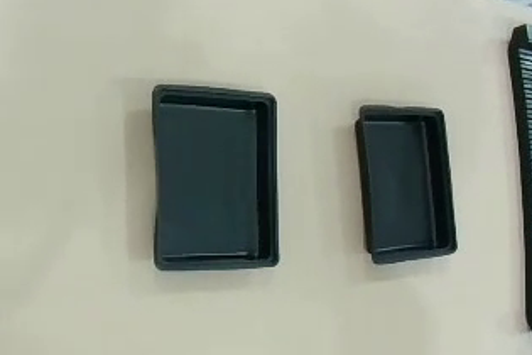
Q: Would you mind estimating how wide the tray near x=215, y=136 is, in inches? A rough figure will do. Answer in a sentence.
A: To fit around the tray near x=215, y=136, the fingers should spread 5in.
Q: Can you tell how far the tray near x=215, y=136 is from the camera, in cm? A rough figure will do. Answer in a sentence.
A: Seen from the camera, the tray near x=215, y=136 lies at a depth of 66cm.
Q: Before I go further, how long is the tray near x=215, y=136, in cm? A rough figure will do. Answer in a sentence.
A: The maximum extent of the tray near x=215, y=136 is roughly 19cm.
